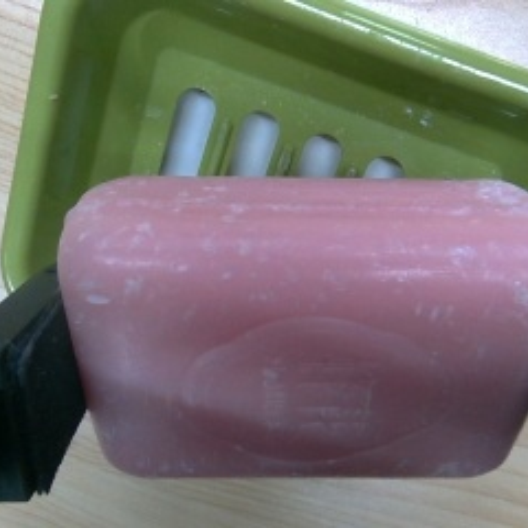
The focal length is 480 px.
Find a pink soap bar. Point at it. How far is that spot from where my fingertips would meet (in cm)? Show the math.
Where the fingertips would meet: at (312, 291), depth ≈ 11.2 cm
Pink soap bar: at (317, 320), depth ≈ 6.3 cm
Ahead = object depth − fingertip depth = 6.3 − 11.2 = -4.9 cm
Right of the fingertips ≈ -0.3 cm
Down from the fingertips ≈ 0.1 cm
Distance = √(ahead² + right² + down²) = √((-4.9)² + (-0.3)² + 0.1²) = 4.9 cm
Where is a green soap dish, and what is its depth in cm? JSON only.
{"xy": [357, 82], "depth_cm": 11.2}
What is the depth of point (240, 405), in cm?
7.1
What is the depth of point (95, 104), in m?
0.109
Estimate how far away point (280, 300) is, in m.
0.061
